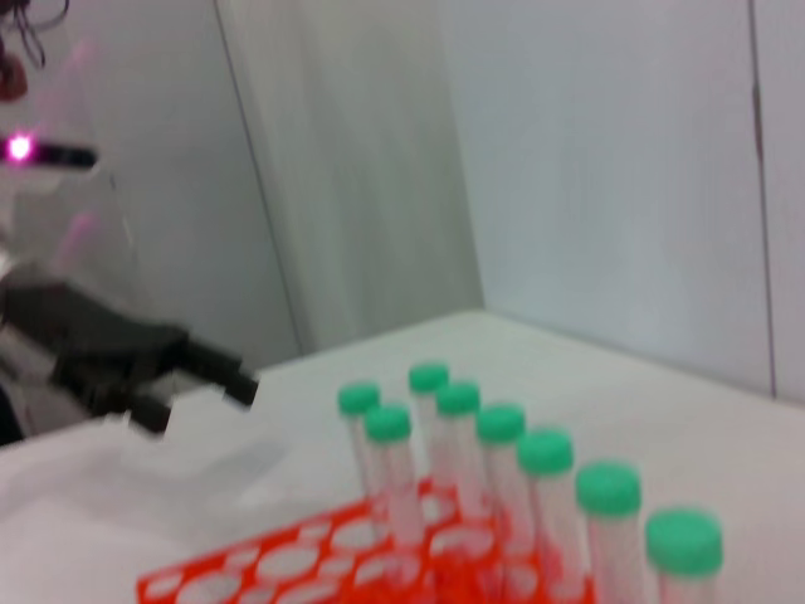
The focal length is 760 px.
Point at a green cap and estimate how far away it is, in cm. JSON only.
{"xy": [683, 537], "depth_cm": 22.6}
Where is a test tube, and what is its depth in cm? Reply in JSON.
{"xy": [608, 485], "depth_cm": 25.4}
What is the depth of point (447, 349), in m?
0.83
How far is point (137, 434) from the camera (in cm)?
71.5
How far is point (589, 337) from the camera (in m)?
0.77
